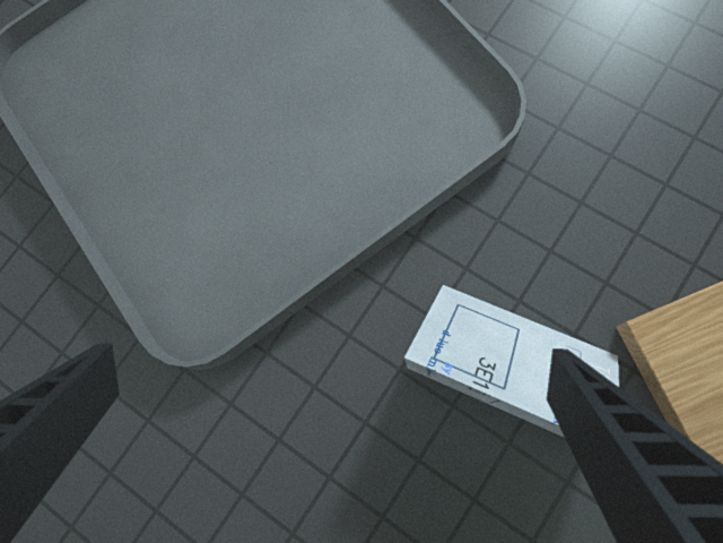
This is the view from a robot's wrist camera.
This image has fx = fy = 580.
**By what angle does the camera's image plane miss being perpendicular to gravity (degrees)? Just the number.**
15

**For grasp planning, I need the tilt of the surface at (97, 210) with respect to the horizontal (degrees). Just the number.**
0

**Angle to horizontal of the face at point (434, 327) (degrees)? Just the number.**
48

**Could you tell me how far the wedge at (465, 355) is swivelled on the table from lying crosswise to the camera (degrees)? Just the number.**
24

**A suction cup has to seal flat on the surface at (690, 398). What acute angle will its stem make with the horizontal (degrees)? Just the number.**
90

